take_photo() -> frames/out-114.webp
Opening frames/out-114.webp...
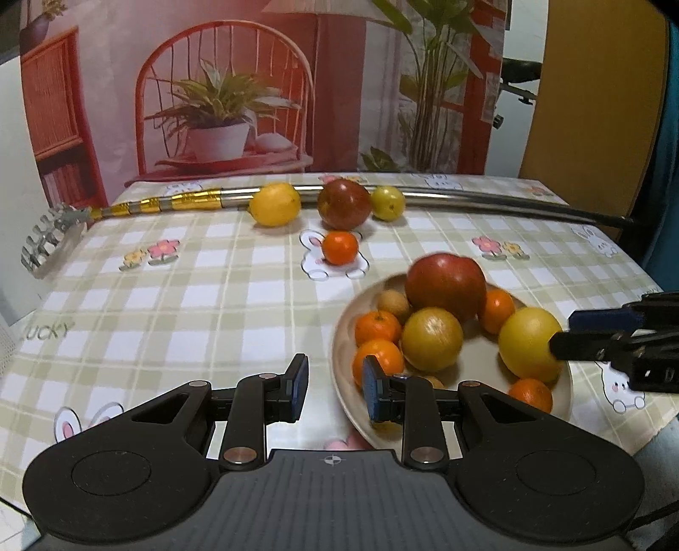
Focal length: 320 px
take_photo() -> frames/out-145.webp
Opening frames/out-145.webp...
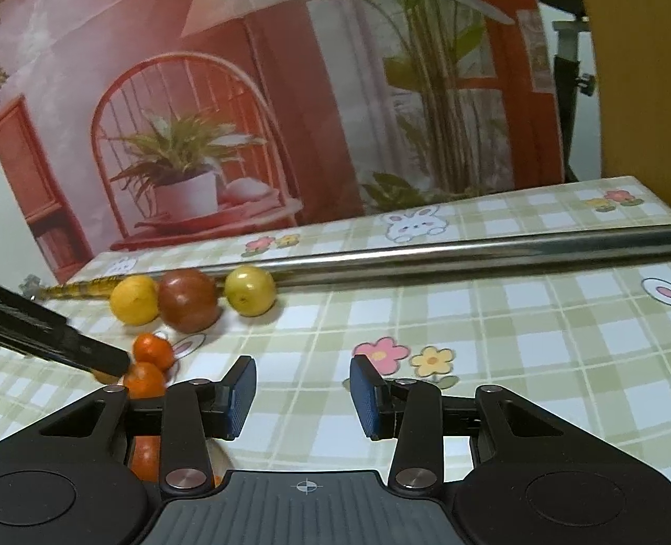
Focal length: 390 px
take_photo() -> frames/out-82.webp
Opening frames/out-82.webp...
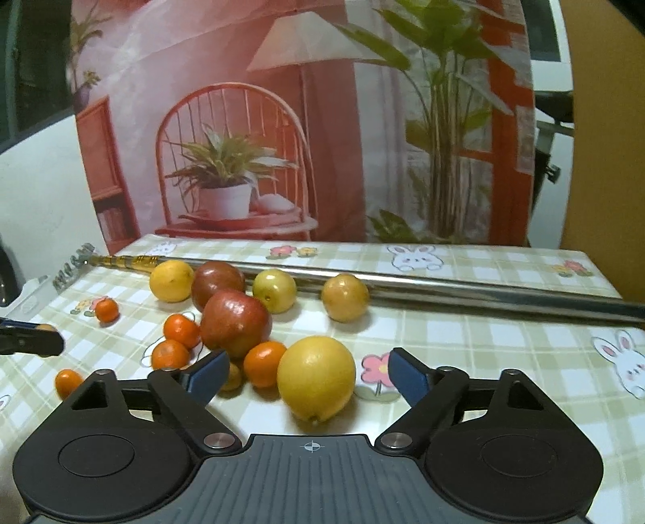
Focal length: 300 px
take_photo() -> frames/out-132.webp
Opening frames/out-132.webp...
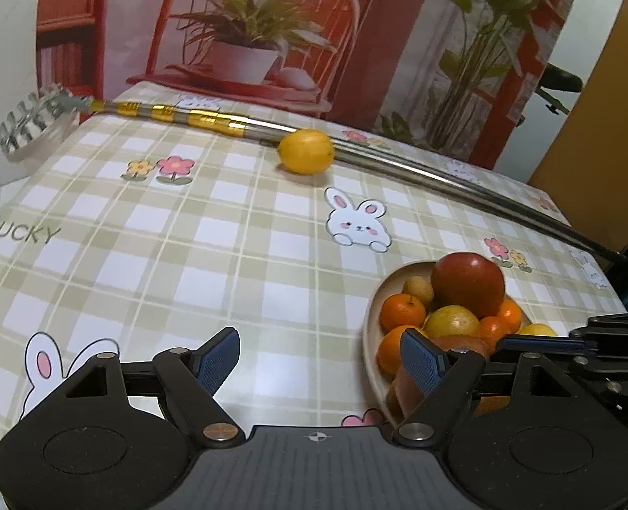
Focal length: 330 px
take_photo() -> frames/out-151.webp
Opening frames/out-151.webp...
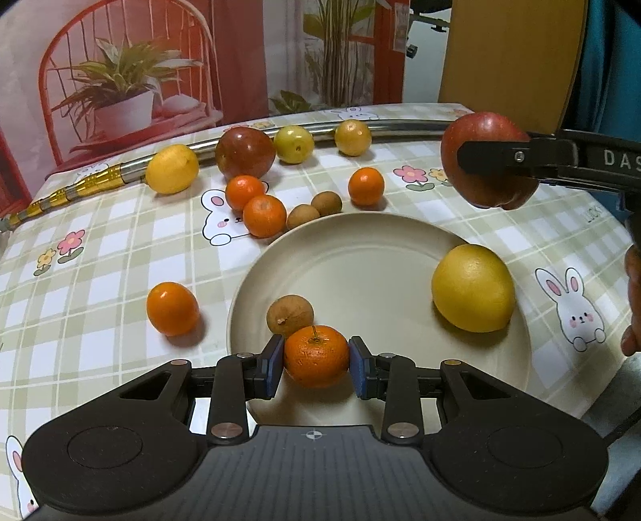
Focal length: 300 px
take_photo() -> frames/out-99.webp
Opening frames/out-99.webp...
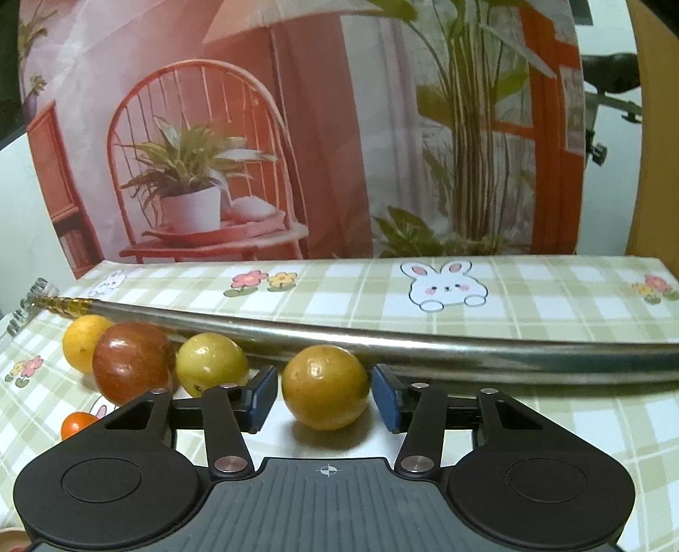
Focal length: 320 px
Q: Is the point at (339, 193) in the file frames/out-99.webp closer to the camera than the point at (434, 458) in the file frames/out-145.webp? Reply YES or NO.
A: NO
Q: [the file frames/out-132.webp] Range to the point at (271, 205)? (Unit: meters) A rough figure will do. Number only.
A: 0.33
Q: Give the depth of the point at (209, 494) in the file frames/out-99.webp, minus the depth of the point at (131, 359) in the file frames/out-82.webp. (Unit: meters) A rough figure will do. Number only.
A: -0.23
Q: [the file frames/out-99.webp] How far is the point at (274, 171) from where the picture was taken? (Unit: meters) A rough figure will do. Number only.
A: 0.50
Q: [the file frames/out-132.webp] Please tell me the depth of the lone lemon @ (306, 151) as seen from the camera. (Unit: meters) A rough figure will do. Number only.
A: 0.35
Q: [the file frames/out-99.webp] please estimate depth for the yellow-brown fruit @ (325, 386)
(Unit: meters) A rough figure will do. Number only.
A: 0.15
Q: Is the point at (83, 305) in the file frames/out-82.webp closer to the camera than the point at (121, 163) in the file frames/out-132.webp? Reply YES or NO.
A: NO
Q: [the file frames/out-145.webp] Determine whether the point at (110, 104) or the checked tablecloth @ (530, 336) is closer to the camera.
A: checked tablecloth @ (530, 336)
